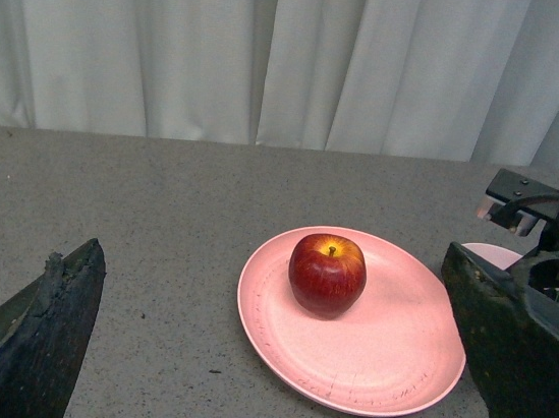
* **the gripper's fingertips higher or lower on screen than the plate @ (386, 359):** higher
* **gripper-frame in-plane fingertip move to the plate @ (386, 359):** 137 mm to the right and 275 mm down
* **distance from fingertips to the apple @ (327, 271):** 308 mm
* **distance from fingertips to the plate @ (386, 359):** 351 mm
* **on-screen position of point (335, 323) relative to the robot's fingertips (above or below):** below
